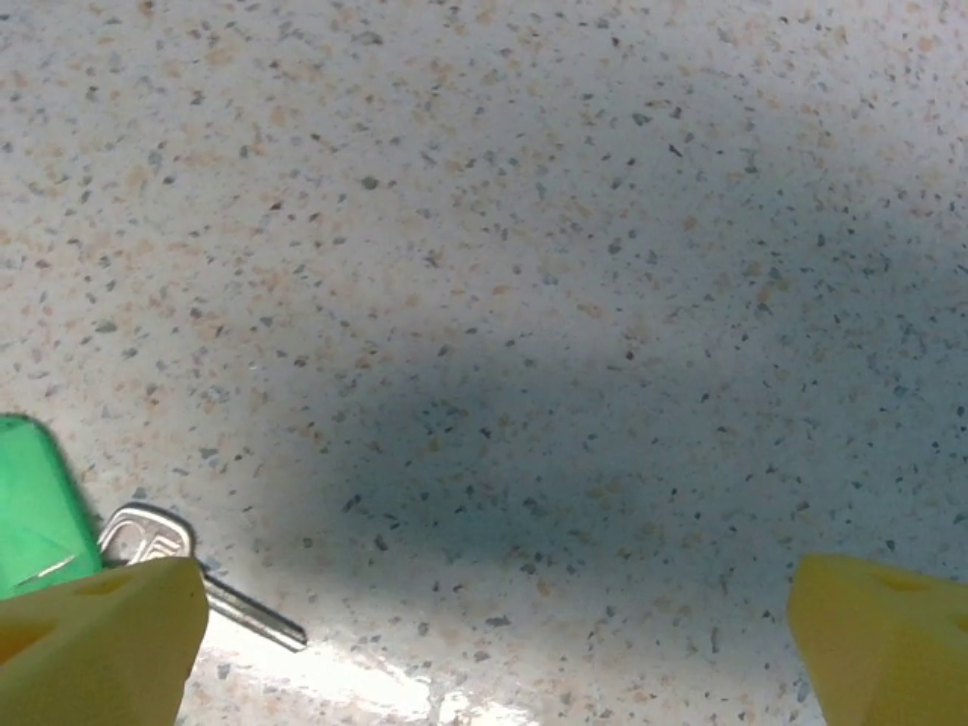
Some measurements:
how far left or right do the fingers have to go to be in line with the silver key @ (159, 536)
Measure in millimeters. Left by 76 millimetres
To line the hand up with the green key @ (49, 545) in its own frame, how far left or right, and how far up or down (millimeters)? Left by 98 millimetres, down by 20 millimetres
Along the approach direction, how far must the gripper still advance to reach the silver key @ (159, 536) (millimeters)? Around 35 millimetres
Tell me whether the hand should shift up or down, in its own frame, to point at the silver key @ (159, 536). Down
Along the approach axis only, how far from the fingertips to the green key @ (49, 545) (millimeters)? Around 31 millimetres
